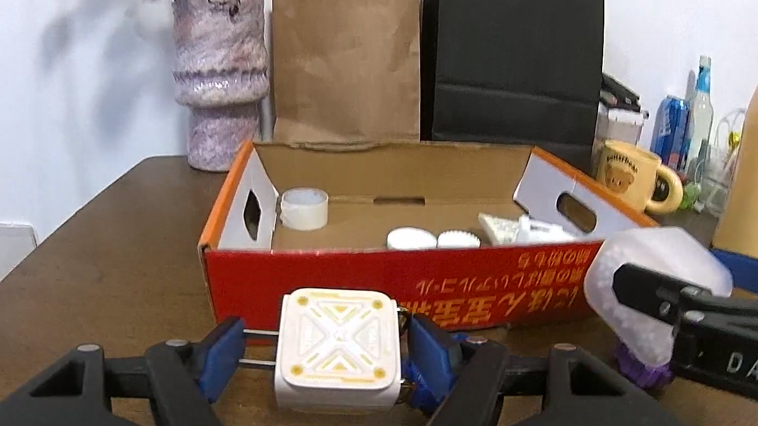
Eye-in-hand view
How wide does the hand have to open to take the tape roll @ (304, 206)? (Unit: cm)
around 4.4 centimeters
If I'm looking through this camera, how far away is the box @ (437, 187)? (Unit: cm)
around 44.8 centimeters
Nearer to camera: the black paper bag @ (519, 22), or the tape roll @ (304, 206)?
the tape roll
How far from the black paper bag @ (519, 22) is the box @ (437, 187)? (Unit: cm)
around 25.7 centimeters
